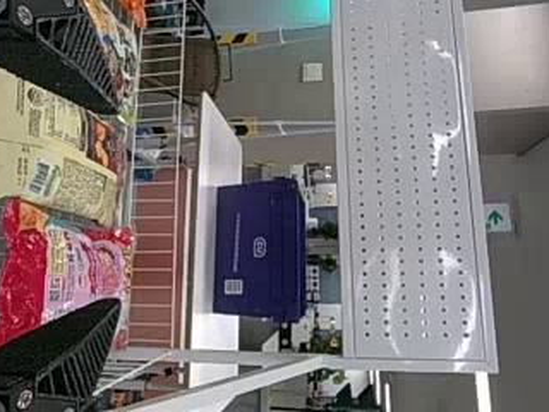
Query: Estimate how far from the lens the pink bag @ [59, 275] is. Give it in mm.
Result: Approximately 368 mm.
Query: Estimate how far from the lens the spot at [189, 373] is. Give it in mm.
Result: Approximately 1204 mm.
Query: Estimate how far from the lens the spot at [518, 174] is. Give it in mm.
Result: Approximately 2814 mm.
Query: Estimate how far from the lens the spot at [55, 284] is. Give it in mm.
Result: Approximately 364 mm.
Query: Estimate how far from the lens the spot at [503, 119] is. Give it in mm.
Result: Approximately 2247 mm.
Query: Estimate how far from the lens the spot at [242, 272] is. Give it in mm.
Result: Approximately 1385 mm.
